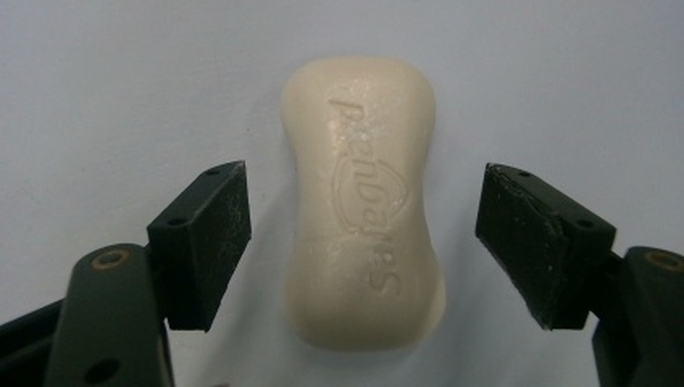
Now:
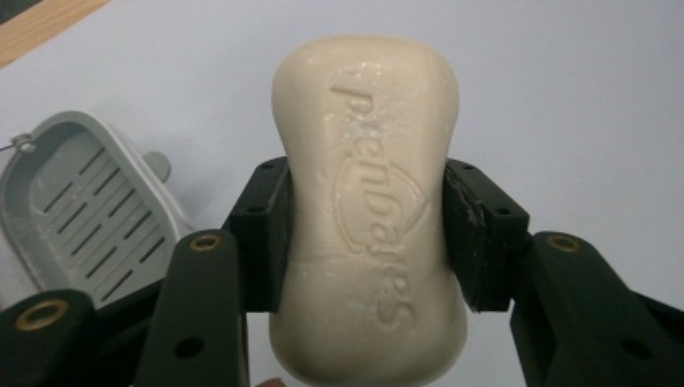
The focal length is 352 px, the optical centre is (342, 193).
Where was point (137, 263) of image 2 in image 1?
out of view
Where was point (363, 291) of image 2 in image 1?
moved
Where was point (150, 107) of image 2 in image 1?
out of view
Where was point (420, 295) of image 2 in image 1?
moved
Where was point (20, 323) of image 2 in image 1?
on the gripper
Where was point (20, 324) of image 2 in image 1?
on the gripper
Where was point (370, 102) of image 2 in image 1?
moved
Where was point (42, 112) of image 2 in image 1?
out of view
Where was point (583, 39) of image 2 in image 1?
out of view
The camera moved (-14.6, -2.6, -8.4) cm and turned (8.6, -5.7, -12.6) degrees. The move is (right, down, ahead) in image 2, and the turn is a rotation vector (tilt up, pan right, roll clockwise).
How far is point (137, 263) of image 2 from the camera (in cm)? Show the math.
Same point in image 1: out of view, so can't triangulate
Depth ≈ 18.5 cm
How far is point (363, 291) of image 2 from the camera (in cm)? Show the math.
Same point in image 1: it moved, so can't triangulate
Depth ≈ 7.4 cm
